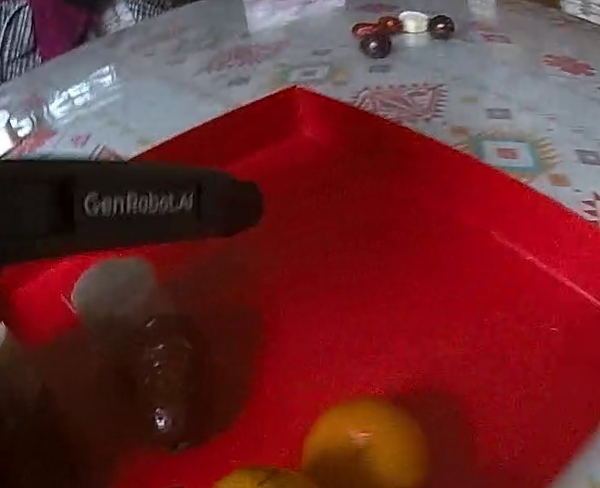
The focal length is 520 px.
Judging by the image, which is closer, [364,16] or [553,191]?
[553,191]

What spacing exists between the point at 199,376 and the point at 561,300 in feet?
0.476

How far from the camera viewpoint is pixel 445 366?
173mm

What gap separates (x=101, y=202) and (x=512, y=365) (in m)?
0.147

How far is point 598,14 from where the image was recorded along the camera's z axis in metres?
0.683

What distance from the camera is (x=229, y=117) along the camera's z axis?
0.277 m

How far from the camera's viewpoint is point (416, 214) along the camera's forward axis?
240mm

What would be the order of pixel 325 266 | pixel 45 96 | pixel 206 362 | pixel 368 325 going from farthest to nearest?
1. pixel 45 96
2. pixel 325 266
3. pixel 368 325
4. pixel 206 362

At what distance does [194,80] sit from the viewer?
432mm

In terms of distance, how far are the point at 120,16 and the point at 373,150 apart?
0.964m

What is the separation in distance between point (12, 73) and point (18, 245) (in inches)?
41.00

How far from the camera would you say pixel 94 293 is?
0.178 metres

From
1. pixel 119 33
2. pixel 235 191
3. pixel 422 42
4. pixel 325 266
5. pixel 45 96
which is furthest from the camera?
pixel 119 33

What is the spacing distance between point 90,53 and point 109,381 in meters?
0.554

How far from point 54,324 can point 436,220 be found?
7.08 inches

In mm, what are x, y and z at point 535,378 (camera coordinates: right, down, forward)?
(84, 43, 165)

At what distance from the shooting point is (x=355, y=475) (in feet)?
0.387

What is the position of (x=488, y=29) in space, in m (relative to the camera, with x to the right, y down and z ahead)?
(0.198, -0.236, 0.490)

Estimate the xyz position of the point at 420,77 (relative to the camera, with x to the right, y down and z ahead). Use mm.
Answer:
(93, -133, 382)

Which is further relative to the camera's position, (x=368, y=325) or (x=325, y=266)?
(x=325, y=266)

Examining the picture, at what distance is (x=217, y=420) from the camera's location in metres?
0.164

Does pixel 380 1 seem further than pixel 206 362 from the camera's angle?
Yes

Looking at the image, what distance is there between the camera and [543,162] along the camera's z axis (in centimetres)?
27.8
